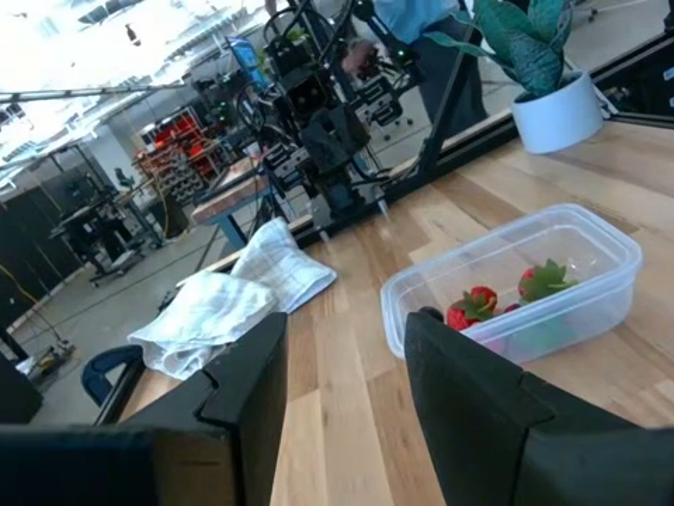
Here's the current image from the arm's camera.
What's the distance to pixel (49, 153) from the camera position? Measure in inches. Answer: 174.6 in
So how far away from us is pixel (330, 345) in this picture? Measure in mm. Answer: 462 mm
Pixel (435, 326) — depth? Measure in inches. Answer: 3.8 in
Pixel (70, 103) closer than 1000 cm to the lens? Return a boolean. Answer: true
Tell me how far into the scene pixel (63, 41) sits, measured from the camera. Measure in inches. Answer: 166.6 in
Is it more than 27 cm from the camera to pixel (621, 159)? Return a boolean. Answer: true
